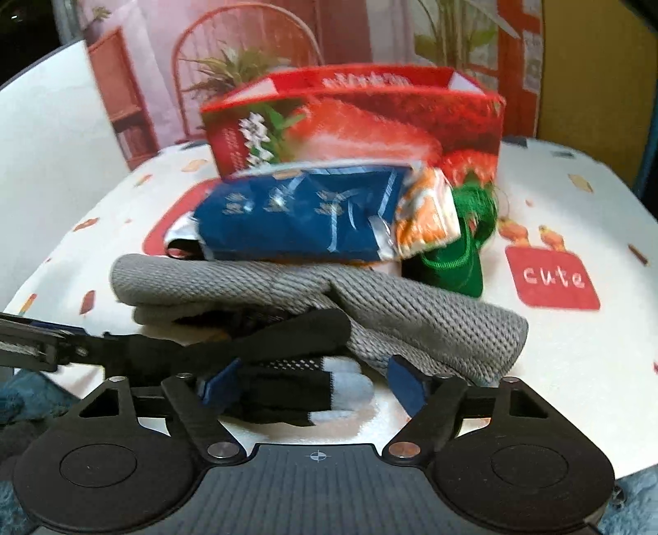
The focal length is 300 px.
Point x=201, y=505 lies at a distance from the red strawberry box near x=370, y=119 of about 30cm.
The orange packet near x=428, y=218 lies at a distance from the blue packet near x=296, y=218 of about 9cm.
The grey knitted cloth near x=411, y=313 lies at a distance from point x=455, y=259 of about 6cm.
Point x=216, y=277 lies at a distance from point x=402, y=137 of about 21cm.
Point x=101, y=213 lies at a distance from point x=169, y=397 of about 55cm.
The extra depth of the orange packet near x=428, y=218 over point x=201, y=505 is 15cm.
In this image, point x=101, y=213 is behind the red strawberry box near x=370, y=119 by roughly 20cm.
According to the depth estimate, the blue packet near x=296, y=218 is 18cm from the camera.
